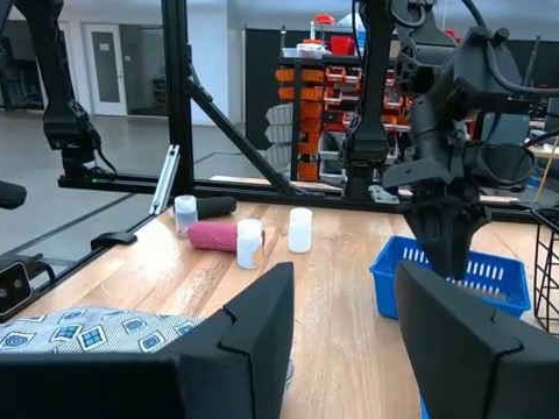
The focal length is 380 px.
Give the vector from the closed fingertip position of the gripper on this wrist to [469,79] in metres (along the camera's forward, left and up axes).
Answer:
(0.216, -0.152, 0.136)

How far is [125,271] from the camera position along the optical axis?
1.653 ft

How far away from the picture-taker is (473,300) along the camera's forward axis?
0.245 ft

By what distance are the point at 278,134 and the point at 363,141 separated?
2086 millimetres

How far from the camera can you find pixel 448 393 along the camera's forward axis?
0.071 meters

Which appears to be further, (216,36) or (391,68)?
(216,36)

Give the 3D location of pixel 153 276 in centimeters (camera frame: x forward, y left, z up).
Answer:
(49.5, 16.1, -8.6)

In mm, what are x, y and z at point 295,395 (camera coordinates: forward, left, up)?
(309, -13, -154)

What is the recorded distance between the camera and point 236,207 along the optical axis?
2.436 feet

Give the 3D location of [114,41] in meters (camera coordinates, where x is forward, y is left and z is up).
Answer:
(4.703, 1.984, 2.037)

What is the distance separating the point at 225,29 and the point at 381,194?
4128 millimetres

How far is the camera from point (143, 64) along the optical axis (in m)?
4.792

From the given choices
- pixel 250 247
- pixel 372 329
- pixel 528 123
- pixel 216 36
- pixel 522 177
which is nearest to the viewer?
pixel 522 177

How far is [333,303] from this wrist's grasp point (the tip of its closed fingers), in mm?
345

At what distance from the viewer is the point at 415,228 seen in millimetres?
374

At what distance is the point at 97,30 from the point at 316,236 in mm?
5123

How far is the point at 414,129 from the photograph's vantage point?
15.78 inches

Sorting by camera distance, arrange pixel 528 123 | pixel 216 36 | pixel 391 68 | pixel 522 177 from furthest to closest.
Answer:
pixel 216 36, pixel 528 123, pixel 391 68, pixel 522 177

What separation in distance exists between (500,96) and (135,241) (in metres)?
0.522

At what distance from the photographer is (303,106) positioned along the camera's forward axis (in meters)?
2.527

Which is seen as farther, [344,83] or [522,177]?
[344,83]

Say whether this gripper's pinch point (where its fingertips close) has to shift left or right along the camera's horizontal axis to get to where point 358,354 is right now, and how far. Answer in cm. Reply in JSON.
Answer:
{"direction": "right", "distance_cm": 5.7}

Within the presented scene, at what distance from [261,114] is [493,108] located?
395.8 cm

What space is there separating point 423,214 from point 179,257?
342 mm

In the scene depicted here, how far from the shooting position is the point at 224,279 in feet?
1.606

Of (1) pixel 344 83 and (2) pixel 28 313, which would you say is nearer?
(2) pixel 28 313

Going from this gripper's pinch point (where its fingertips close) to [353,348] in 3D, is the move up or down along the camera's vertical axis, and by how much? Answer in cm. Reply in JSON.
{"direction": "down", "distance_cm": 11.7}
